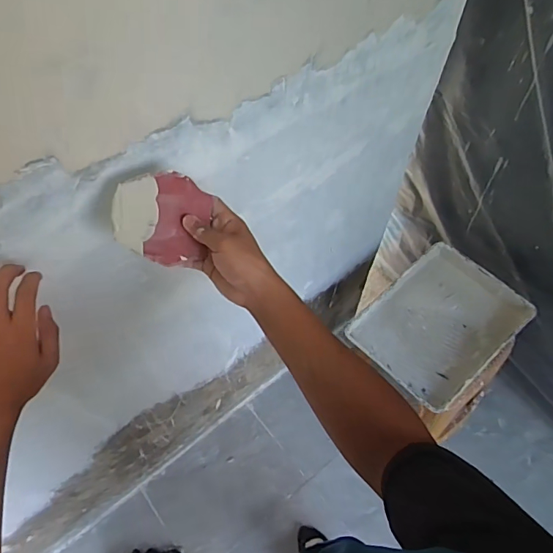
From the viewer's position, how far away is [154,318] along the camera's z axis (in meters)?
0.742

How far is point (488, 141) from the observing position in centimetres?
91.1

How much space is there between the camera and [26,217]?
0.438 meters

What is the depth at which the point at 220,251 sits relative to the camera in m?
0.455

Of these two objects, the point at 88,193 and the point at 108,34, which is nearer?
the point at 108,34

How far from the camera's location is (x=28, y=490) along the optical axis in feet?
2.920

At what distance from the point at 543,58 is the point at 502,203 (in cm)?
33.1

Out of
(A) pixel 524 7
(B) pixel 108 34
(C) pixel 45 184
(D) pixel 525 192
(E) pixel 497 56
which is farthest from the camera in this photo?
(D) pixel 525 192

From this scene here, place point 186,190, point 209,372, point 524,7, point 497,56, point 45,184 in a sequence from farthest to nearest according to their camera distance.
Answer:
point 209,372
point 497,56
point 524,7
point 186,190
point 45,184

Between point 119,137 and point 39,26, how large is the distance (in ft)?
0.410

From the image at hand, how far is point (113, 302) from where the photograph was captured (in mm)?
623

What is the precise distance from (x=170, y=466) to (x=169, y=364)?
557 mm

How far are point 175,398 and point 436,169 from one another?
81.5 centimetres

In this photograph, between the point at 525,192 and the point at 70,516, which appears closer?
the point at 525,192

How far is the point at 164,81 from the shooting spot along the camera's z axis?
44.4cm

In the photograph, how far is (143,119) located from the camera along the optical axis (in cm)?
45.3

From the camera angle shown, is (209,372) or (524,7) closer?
(524,7)

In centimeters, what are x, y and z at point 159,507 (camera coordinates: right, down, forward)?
(-33.6, 66.1, 126.4)

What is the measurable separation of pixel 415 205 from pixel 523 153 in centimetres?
38.3

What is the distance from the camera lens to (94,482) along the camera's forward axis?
3.379 ft

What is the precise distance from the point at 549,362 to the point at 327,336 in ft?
3.196

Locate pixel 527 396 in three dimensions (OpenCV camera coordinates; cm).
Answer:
(72.1, 34.5, 130.5)

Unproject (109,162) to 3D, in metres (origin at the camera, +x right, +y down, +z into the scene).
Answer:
(-0.175, -0.118, 0.461)
